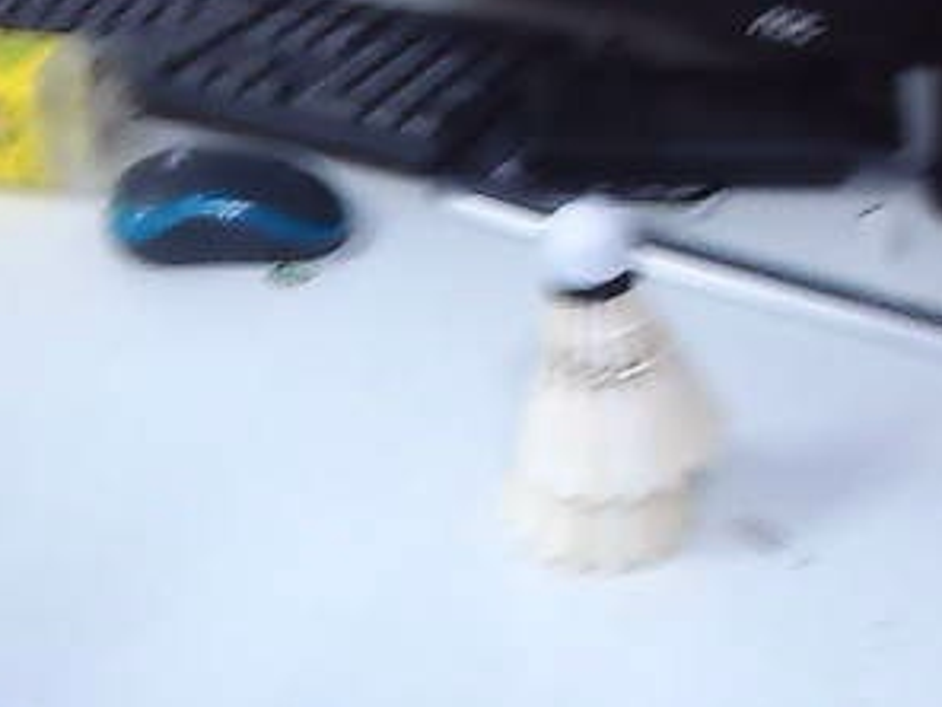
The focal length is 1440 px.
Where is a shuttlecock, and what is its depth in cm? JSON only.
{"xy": [618, 434], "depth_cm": 41.8}
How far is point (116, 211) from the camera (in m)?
0.577
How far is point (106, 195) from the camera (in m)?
0.631
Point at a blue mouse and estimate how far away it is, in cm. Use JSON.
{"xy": [189, 205], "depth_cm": 56.7}
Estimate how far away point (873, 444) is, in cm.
49.6
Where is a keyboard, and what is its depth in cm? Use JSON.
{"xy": [329, 71], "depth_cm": 66.8}
